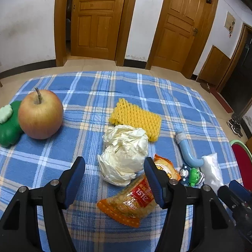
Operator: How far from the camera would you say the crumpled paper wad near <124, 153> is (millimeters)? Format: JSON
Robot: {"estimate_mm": 112}
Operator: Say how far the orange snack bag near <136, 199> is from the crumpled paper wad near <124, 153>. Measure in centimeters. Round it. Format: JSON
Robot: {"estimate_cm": 5}
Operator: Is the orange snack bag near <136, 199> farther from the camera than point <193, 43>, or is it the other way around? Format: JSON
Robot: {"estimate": "point <193, 43>"}
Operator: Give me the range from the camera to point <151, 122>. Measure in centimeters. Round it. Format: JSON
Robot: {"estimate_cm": 19}
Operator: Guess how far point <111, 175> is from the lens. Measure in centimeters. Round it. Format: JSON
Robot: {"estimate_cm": 11}
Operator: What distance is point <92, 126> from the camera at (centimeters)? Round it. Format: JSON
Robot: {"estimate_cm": 18}
